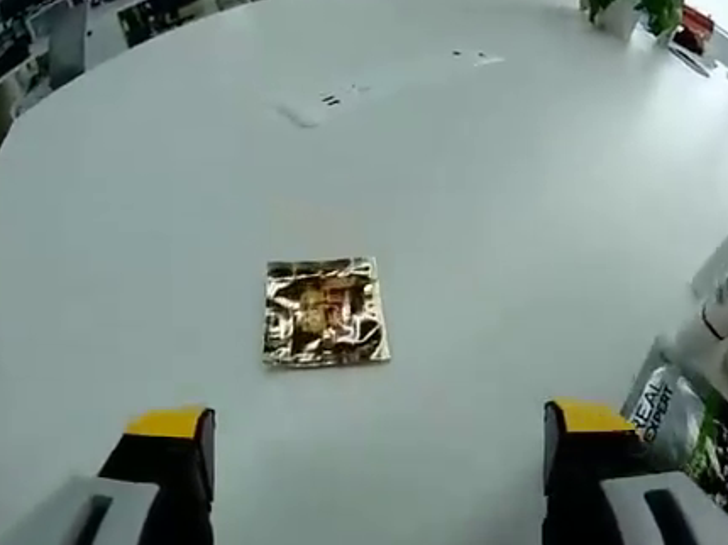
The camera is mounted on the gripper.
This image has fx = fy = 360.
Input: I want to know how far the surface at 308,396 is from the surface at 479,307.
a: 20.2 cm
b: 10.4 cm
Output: b: 10.4 cm
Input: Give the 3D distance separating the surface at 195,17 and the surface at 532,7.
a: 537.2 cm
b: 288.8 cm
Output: b: 288.8 cm
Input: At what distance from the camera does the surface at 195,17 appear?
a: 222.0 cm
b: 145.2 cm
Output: a: 222.0 cm
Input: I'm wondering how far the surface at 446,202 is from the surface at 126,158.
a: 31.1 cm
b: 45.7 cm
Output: a: 31.1 cm
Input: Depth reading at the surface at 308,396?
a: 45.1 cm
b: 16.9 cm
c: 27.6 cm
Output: b: 16.9 cm
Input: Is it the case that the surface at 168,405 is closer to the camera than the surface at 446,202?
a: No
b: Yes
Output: b: Yes
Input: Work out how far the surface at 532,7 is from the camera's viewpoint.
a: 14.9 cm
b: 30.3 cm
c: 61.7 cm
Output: c: 61.7 cm
